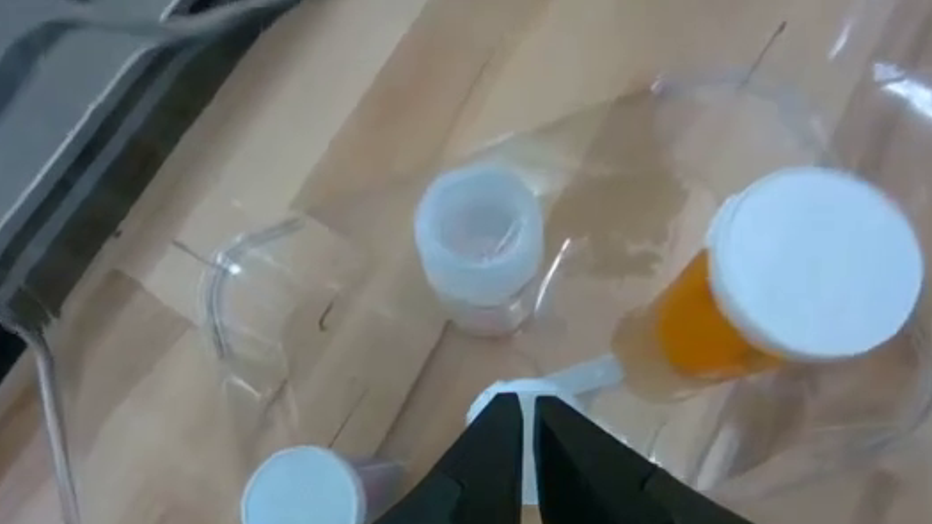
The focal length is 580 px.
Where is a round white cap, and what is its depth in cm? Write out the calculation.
Location: (302, 496)
Edge pixels: (244, 492), (363, 492)
Apparent size = 363 − 244 = 119 px
Physical size ≈ 2.8 cm
Depth = focal length × physical size / apparent size = 580 × 2.8 / 119 = 13.6 cm
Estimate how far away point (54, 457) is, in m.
0.204
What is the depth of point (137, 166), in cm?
22.7
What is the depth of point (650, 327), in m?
0.200
